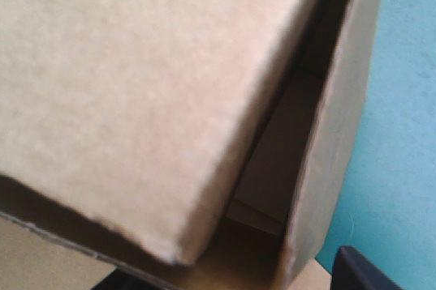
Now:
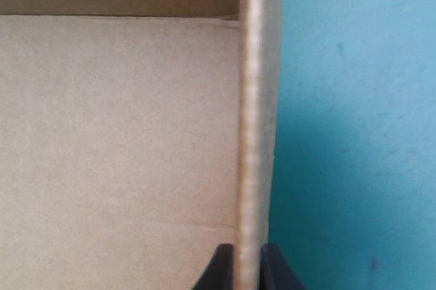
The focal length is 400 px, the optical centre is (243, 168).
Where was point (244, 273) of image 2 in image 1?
moved
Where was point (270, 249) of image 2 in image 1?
on the gripper
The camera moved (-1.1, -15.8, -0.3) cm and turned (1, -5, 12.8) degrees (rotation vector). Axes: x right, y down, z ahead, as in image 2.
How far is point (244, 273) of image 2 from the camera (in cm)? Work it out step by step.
In image 1: it moved, so can't triangulate
Depth: about 9.5 cm
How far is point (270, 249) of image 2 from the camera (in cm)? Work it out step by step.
In image 1: it moves with the camera, so can't triangulate
Depth: about 11.4 cm
